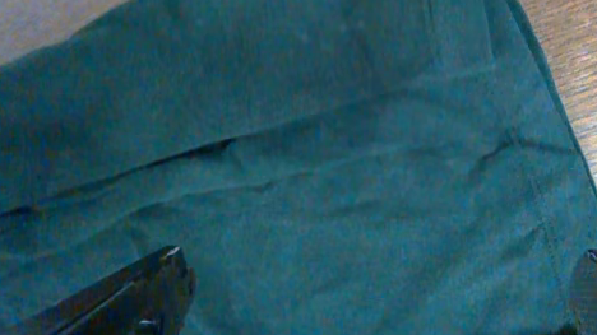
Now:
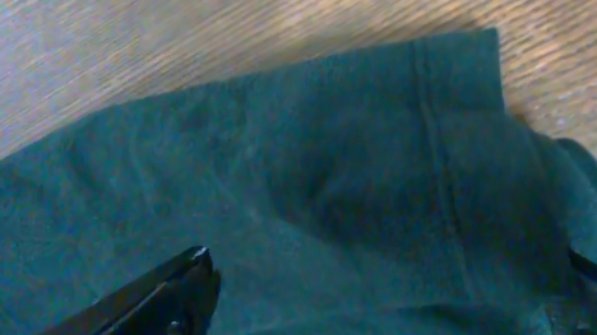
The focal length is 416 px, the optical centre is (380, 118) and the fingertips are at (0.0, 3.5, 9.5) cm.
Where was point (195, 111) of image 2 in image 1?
out of view
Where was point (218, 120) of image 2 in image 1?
out of view
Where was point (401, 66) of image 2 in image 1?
out of view
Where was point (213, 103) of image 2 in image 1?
out of view
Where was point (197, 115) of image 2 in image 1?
out of view
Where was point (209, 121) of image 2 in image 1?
out of view
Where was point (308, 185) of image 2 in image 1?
[344, 9]
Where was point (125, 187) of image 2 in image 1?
[209, 23]
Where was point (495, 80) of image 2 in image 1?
out of view
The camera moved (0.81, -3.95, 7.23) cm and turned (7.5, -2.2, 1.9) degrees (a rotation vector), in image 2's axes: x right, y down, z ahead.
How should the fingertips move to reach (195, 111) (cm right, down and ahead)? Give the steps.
In image 1: out of view, so can't triangulate
Depth: about 13.2 cm
Right of the camera = (x - centre x) * depth / focal length = (195 - 380) * 13.2 / 416 = -5.9 cm
Down from the camera = (y - centre y) * depth / focal length = (111 - 118) * 13.2 / 416 = -0.2 cm
From the fingertips = (right, down, depth) - fingertips = (-5.9, -0.2, 13.2) - (0.0, 3.5, 9.5) = (-5.9, -3.7, 3.7) cm
Between the fingers? no
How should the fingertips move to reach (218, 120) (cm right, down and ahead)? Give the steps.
In image 1: out of view, so can't triangulate
Depth: about 13.0 cm
Right of the camera = (x - centre x) * depth / focal length = (218 - 380) * 13.0 / 416 = -5.1 cm
Down from the camera = (y - centre y) * depth / focal length = (120 - 118) * 13.0 / 416 = 0.1 cm
From the fingertips = (right, down, depth) - fingertips = (-5.1, 0.1, 13.0) - (0.0, 3.5, 9.5) = (-5.1, -3.4, 3.5) cm
Between the fingers? no
